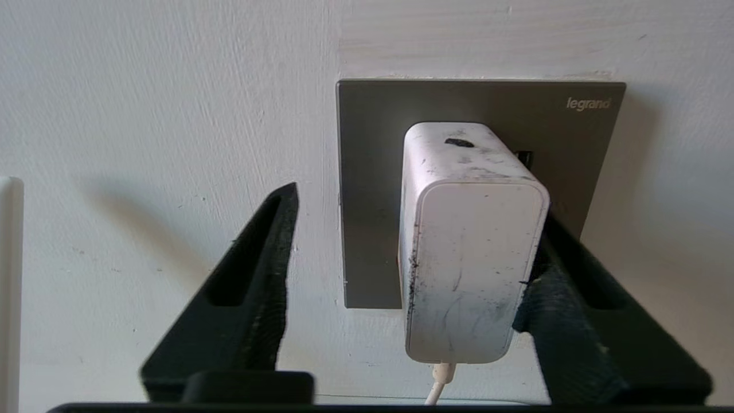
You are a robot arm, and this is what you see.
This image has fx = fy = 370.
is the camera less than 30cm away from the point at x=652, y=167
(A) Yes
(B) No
A

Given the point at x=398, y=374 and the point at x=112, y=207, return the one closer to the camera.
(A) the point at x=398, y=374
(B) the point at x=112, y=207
B

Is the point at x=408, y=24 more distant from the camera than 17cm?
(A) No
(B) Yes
A

